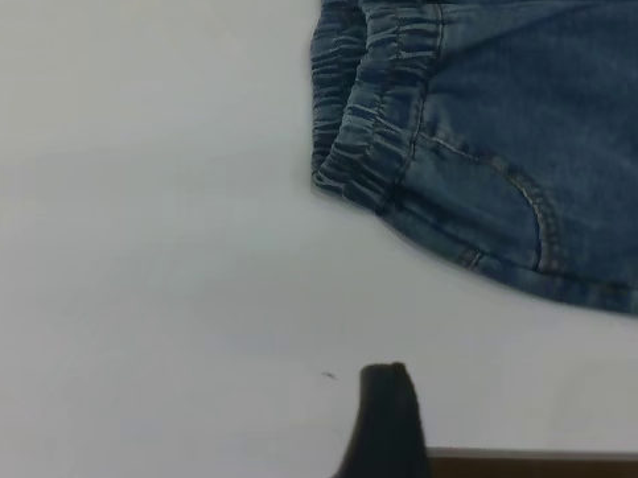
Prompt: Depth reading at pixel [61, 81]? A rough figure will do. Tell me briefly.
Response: Somewhere near 49 cm.

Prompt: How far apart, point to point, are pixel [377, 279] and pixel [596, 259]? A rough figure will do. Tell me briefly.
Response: 11 cm

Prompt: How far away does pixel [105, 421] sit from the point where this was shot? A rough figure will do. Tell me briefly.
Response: It's 39 cm away.

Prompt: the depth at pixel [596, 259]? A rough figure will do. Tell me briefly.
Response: I'd say 42 cm.

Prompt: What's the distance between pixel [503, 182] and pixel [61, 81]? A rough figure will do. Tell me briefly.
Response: Looks like 27 cm.

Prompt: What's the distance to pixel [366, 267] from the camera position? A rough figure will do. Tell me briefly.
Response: Maybe 43 cm.

